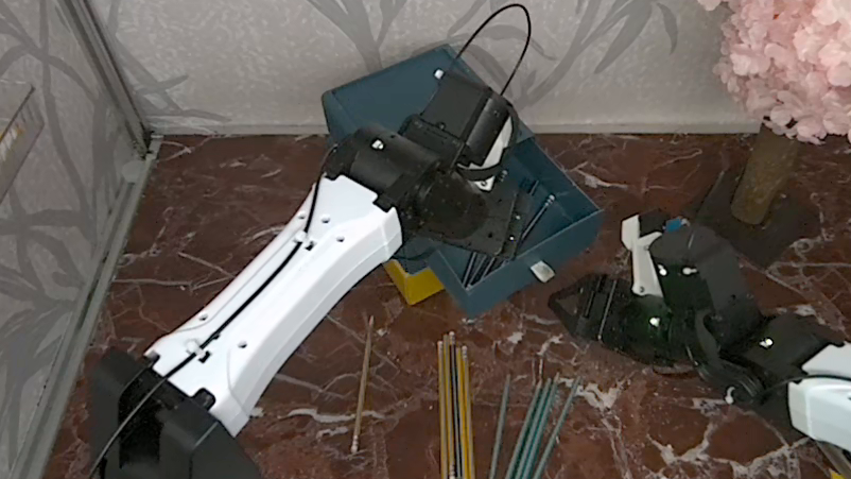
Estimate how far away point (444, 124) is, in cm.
62.0
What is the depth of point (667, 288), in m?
0.658
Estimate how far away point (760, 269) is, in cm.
107.0
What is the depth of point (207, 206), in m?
1.140
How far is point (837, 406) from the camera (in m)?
0.550
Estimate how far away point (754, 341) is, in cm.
61.8
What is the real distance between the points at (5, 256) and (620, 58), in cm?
86.7
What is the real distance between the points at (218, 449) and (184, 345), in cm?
6.7
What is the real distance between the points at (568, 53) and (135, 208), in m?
0.680
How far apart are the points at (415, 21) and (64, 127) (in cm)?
50.6
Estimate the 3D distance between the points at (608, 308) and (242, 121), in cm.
77.3
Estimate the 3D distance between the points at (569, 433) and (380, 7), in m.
0.626
